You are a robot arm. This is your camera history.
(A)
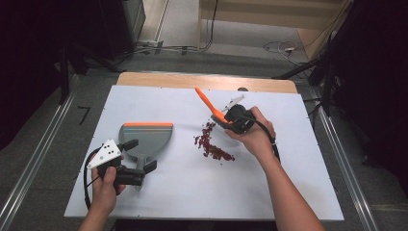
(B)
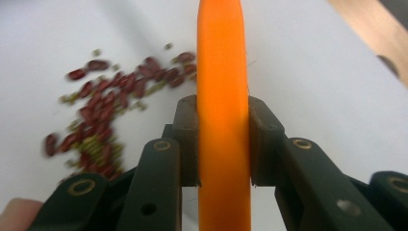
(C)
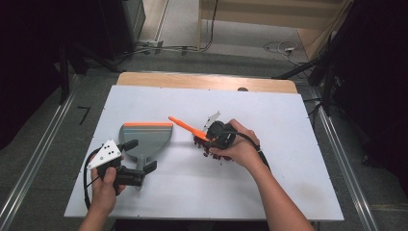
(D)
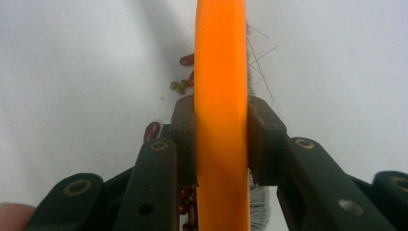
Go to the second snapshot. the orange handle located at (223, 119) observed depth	0.073 m.
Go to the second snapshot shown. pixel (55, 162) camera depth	0.148 m.
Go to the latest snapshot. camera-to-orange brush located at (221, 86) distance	0.074 m.
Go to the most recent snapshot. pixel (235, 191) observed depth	0.078 m.
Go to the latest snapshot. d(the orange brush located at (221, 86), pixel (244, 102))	0.011 m.
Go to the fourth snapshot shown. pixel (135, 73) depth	0.136 m.
